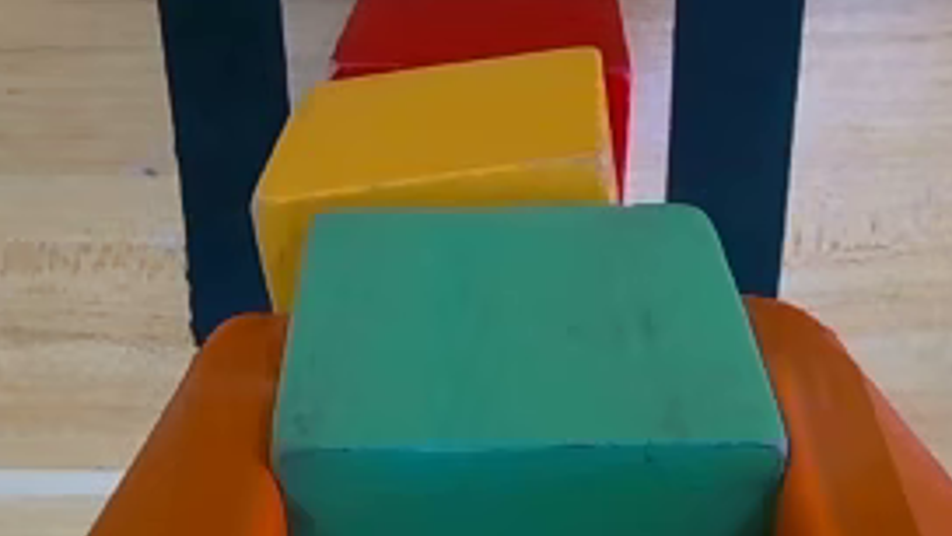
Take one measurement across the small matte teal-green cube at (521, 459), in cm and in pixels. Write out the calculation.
Actual span ≈ 4.1 cm
Edge pixels: (278, 471), (785, 447)
Span in pixels = √((785 - 278)² + (471 - 447)²) = 508 px
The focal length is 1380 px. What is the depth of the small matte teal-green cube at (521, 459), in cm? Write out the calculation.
Distance from the camera = focal length · actual span / span in pixels = 1380 · 4.1 / 508 = 11.1 cm
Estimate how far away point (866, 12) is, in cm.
21.3
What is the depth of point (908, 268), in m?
0.231
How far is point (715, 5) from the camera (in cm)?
21.4
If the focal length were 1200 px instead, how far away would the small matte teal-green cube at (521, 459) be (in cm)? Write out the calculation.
Distance from the camera = focal length · actual span / span in pixels = 1200 · 4.1 / 508 = 9.7 cm
